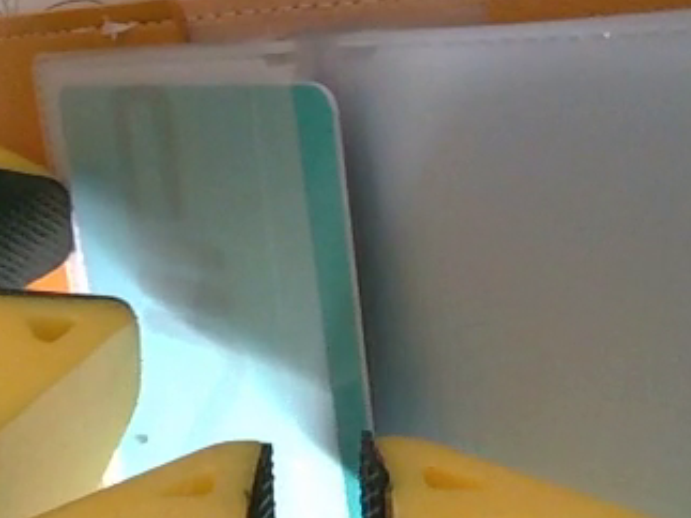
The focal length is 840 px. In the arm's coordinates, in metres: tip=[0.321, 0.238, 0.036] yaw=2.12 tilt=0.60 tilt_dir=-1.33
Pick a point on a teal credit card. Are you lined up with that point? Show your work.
Teal credit card: at (208, 189)
Where the gripper would land if lowered vertically: (347, 447)
Gap right in the picture ≈ -0.020 m
Gap up in the picture ≈ 0.029 m
Picture right, in the arm's axes = (cos(yaw), sin(yaw)) = (cos(2.12), sin(2.12)) = (-0.522, 0.853)
Picture up, in the arm's axes = (-sin(yaw), cos(yaw)) = (-0.853, -0.522)
Move = gap right · picture right + gap up · picture up = -0.020 · (-0.522, 0.853) + 0.029 · (-0.853, -0.522) = (-0.014, -0.032) m
Goal = tip + move = (0.321, 0.238) + (-0.014, -0.032) = (0.307, 0.206) m
Distance to move = √((-0.014)² + (-0.032)²) = 0.035 m
Lined up (within 0.02 m)? 0.035 ≥ 0.02, so no
